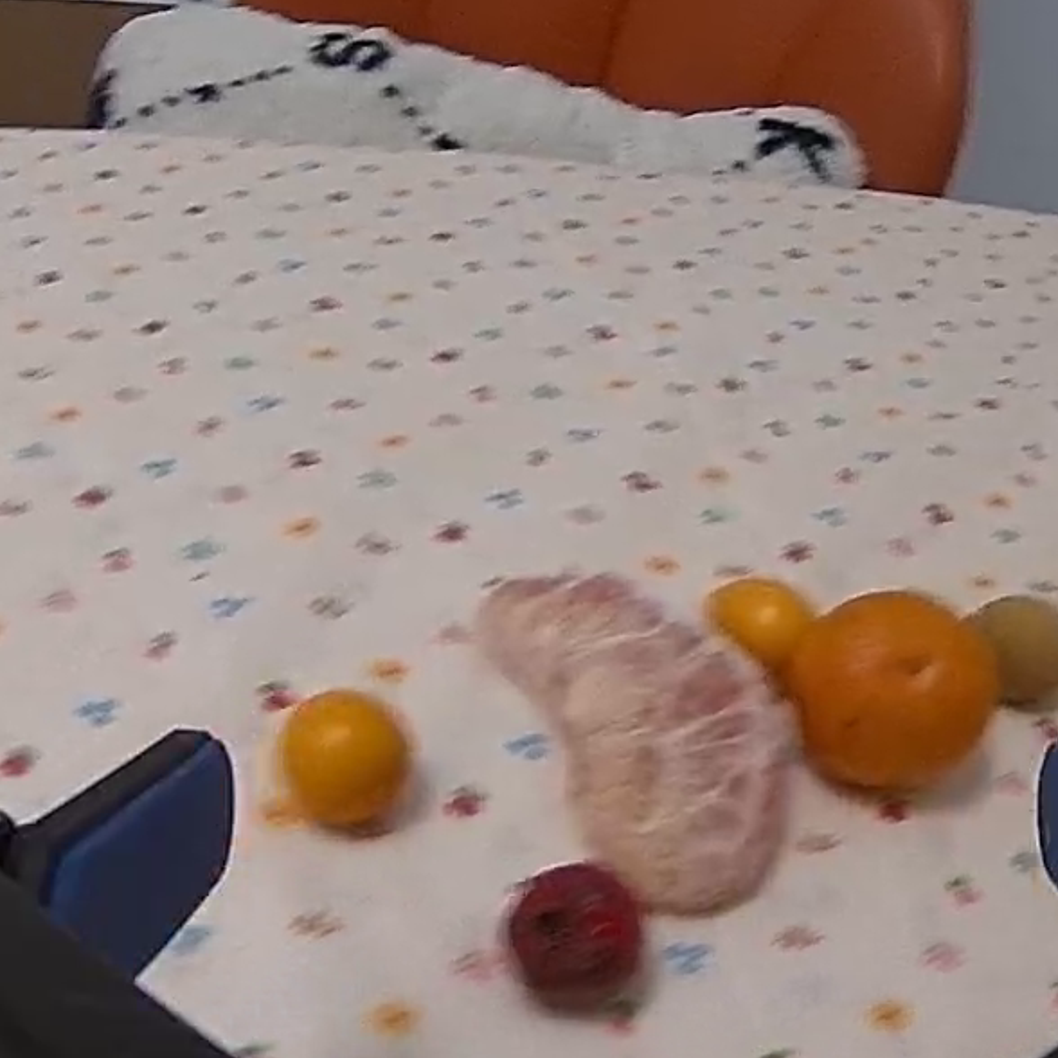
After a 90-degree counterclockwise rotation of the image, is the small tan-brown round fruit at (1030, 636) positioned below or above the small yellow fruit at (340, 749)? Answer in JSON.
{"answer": "above"}
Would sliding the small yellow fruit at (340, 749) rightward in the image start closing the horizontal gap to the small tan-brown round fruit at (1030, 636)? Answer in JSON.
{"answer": "yes"}
